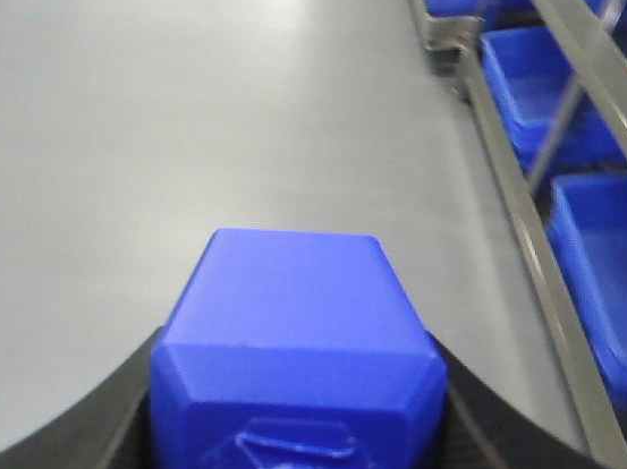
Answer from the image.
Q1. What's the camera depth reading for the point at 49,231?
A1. Around 4.6 ft.

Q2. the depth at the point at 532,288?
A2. The point at 532,288 sits about 4.4 ft away.

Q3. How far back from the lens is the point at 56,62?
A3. Close to 6.2 ft.

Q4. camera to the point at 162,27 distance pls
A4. About 6.9 ft from the camera.

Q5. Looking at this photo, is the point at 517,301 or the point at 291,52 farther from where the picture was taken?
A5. The point at 291,52 is farther.

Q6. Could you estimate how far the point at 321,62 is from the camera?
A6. Around 6.5 ft.

